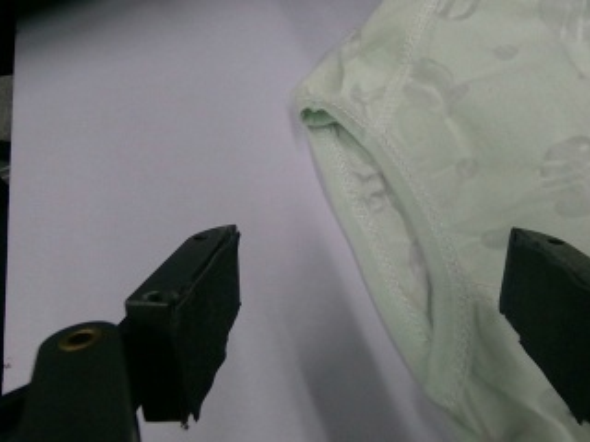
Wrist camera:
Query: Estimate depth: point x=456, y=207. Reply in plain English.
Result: Point x=456, y=207 sits 133 millimetres from the camera.
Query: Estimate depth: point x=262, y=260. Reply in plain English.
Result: Point x=262, y=260 sits 145 millimetres from the camera.
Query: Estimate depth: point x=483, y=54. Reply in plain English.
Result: Point x=483, y=54 sits 161 millimetres from the camera.
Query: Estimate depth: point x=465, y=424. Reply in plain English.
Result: Point x=465, y=424 sits 104 millimetres from the camera.
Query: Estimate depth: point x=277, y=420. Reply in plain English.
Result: Point x=277, y=420 sits 119 millimetres from the camera.
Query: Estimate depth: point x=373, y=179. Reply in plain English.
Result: Point x=373, y=179 sits 145 millimetres from the camera.
